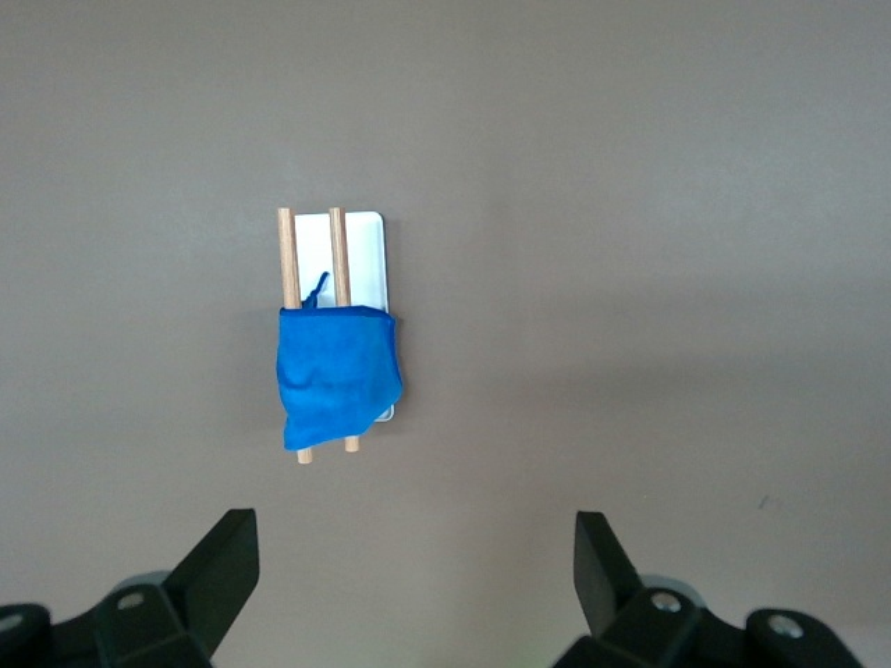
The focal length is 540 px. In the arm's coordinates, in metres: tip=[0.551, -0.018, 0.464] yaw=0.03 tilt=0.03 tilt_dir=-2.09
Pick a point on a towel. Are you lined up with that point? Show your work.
Towel: at (336, 373)
Going straight down, the gripper lands at: (447, 348)
Error right in the image ~ -0.103 m
Error up in the image ~ -0.007 m
Image right, in the arm's axes = (cos(yaw), sin(yaw)) = (cos(0.03), sin(0.03)) = (1.000, 0.030)
Image up, in the arm's axes = (-sin(yaw), cos(yaw)) = (-0.030, 1.000)
Move = error right * image right + error up * image up = -0.103 * (1.000, 0.030) + (-0.007) * (-0.030, 1.000) = (-0.103, -0.010) m
New position = tip + move = (0.551, -0.018) + (-0.103, -0.010) = (0.448, -0.028) m
Distance to move = sqrt((-0.103)**2 + (-0.010)**2) = 0.103 m
Lined up (within 0.02 m)? 0.103 >= 0.02, so no
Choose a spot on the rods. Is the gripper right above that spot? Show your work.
Rods: at (286, 251)
Going straight down, the gripper lands at: (447, 348)
Error right in the image ~ -0.141 m
Error up in the image ~ 0.109 m
Image right, in the arm's axes = (cos(yaw), sin(yaw)) = (cos(0.03), sin(0.03)) = (1.000, 0.030)
Image up, in the arm's axes = (-sin(yaw), cos(yaw)) = (-0.030, 1.000)
Move = error right * image right + error up * image up = -0.141 * (1.000, 0.030) + 0.109 * (-0.030, 1.000) = (-0.144, 0.105) m
New position = tip + move = (0.551, -0.018) + (-0.144, 0.105) = (0.407, 0.087) m
Distance to move = sqrt((-0.144)**2 + 0.105**2) = 0.178 m
Lined up (within 0.02 m)? 0.178 >= 0.02, so no
